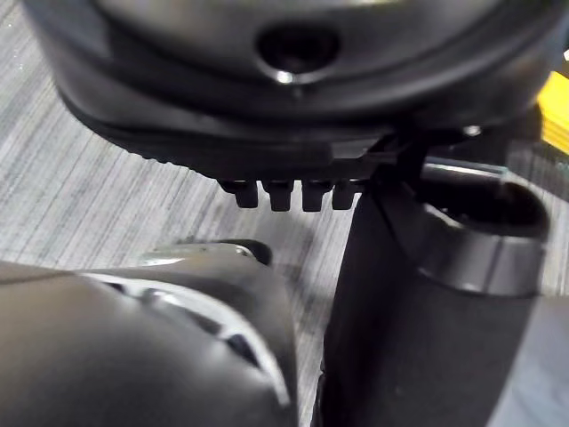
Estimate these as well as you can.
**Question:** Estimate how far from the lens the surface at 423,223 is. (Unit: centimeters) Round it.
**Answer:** 5

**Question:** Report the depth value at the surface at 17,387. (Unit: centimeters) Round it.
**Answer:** 5

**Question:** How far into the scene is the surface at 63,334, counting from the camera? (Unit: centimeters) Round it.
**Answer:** 7

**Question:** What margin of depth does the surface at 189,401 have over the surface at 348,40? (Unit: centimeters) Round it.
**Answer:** 4

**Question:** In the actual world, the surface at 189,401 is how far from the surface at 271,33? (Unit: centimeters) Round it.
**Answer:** 10

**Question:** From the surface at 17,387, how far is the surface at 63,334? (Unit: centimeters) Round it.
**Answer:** 2

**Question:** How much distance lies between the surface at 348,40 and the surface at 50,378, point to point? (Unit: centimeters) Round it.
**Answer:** 9

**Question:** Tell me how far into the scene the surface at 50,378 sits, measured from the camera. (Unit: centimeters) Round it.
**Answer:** 6

